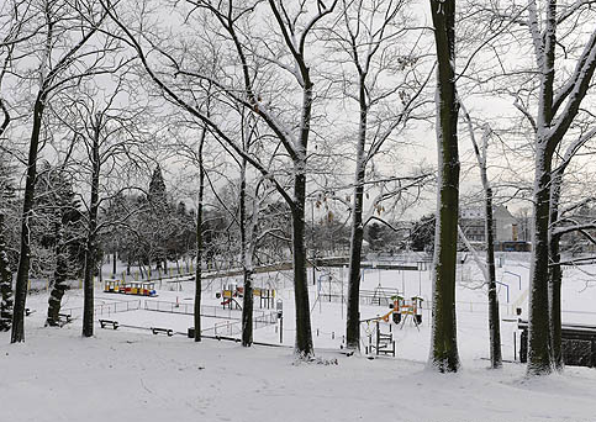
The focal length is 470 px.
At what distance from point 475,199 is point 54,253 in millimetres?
16805

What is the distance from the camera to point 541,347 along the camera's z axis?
8.92 metres

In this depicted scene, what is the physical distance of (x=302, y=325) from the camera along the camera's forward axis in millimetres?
11565

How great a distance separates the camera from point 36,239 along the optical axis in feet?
73.1

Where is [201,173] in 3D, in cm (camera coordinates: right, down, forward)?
(-371, -145, 1786)

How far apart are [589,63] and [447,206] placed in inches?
130

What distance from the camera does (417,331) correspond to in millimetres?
28014

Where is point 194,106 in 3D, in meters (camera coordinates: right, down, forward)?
(-2.61, -2.61, 11.65)

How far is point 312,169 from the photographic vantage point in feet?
37.5

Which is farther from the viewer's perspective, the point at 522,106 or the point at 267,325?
the point at 267,325

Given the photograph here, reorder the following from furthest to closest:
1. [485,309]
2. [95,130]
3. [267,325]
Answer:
[485,309], [267,325], [95,130]

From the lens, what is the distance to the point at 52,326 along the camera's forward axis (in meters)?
19.8

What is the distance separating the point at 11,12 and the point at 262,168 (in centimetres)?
789

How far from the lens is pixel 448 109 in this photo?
862cm

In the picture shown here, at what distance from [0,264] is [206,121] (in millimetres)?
10231

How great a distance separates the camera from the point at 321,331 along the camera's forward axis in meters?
25.8

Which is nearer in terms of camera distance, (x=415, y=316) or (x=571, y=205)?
(x=571, y=205)

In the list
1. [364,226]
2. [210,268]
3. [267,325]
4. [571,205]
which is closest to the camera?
[571,205]

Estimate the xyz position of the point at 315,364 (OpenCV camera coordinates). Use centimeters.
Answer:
(38, 349, 1063)

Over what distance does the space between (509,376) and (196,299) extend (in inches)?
469

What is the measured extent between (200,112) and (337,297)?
3288 centimetres

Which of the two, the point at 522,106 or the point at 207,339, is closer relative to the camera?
the point at 522,106

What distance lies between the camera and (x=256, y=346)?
16493mm
